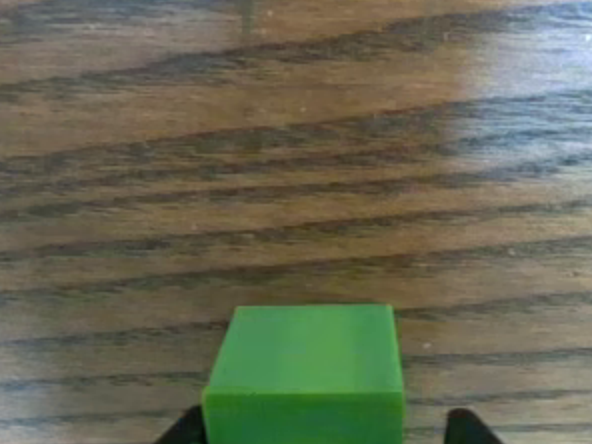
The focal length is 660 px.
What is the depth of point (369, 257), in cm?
10.4
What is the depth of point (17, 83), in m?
0.096
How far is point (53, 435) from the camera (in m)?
0.116
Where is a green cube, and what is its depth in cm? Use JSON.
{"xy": [305, 395], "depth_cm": 8.1}
